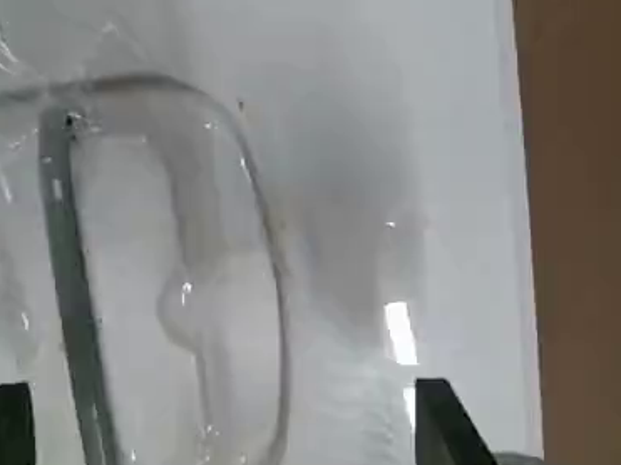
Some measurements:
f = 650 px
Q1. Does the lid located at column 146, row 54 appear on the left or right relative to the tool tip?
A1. Left

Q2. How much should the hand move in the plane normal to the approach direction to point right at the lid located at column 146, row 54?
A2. Left by 0.024 meters; up by 0.080 meters

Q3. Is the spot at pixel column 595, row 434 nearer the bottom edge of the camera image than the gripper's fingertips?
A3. Yes

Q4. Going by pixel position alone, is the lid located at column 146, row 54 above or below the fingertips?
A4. Above

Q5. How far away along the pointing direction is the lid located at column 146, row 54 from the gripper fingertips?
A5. 0.033 meters

